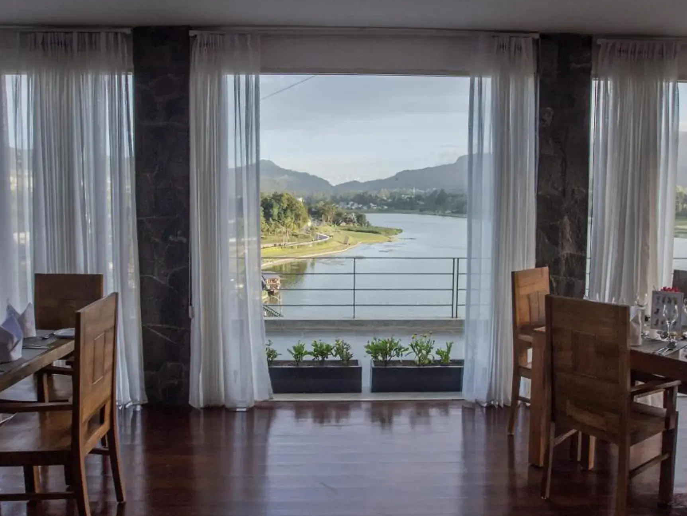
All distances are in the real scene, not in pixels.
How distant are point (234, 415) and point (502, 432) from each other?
1725mm

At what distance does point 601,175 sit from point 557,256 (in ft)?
2.08

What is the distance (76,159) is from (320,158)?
195 cm

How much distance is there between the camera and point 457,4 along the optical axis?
3.15 metres

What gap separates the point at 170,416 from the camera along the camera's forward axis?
3741 millimetres

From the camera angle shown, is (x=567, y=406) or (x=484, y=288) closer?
(x=567, y=406)

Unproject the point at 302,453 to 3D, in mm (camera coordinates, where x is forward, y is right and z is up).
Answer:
(3208, -227, -1091)

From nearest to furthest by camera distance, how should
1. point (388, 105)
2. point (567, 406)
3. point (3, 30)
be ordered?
1. point (567, 406)
2. point (3, 30)
3. point (388, 105)

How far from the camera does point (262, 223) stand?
3.90 m

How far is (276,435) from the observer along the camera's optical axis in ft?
11.3

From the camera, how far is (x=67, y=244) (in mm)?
3788

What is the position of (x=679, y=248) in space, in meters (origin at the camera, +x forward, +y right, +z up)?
(4.12, 2.50, 0.08)

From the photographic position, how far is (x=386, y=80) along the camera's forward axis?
4.08 meters

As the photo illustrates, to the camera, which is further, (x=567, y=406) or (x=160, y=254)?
(x=160, y=254)

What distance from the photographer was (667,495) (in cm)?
264

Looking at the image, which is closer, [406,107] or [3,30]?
[3,30]

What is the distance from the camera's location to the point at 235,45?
3.68 meters

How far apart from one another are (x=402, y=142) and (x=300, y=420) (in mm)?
2443

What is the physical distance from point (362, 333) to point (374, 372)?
181 cm

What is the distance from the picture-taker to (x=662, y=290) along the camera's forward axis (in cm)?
282

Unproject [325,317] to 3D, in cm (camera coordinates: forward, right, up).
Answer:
(594, -18, -61)

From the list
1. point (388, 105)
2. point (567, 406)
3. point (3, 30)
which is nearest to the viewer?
point (567, 406)

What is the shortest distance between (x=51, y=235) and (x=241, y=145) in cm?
141
